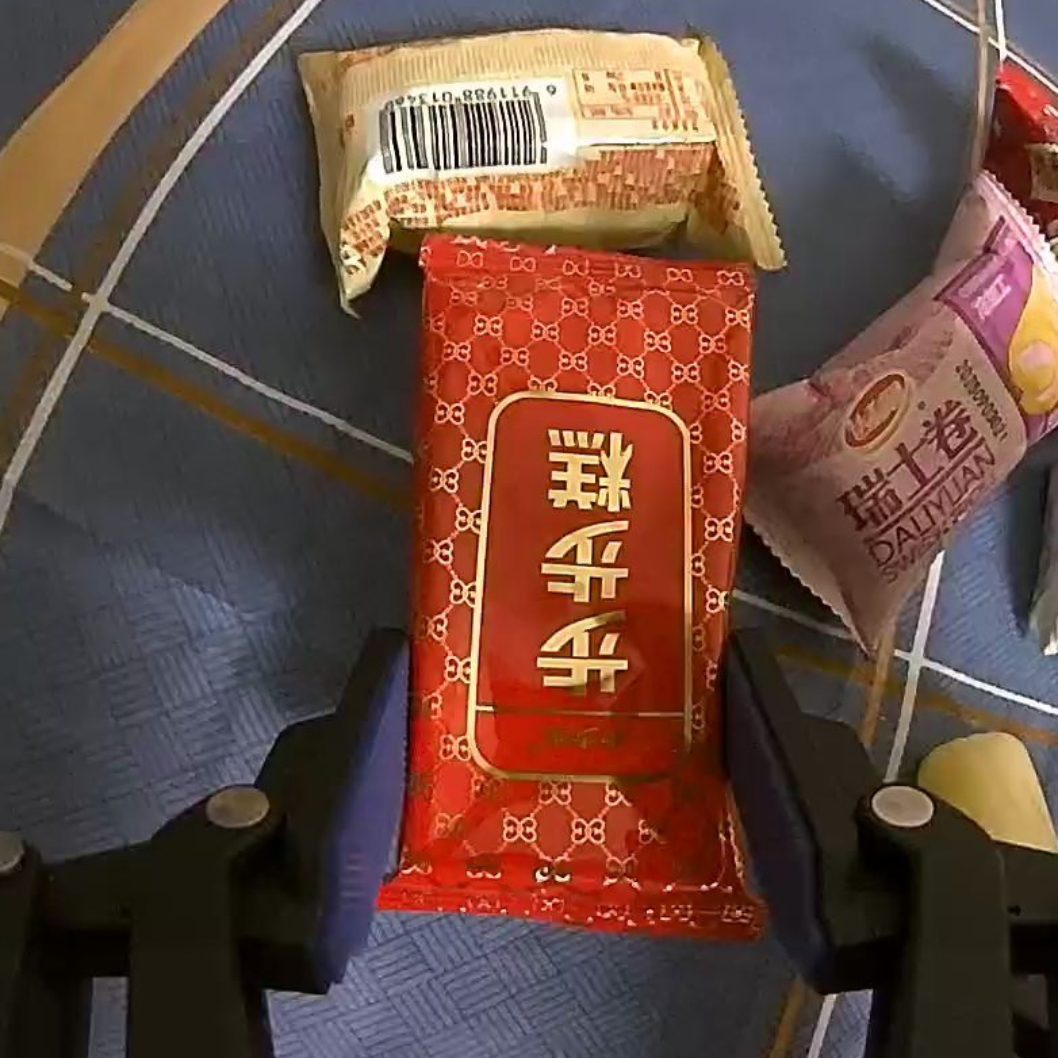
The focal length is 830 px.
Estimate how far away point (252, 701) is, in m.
0.141
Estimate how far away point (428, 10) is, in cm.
19.2
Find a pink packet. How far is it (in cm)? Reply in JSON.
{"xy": [874, 452], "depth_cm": 15.4}
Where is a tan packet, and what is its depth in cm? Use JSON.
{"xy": [544, 134], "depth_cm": 14.8}
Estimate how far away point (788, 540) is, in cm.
16.4
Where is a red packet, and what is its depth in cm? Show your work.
Position in the image: (581, 384)
Opposite edges: (415, 576), (727, 595)
Apparent size = sqrt((727 - 415)^2 + (595 - 576)^2) = 313 px
Real size: about 4.7 cm
Distance from the camera = focal length * real size / apparent size = 830 * 4.7 / 313 = 12.5 cm
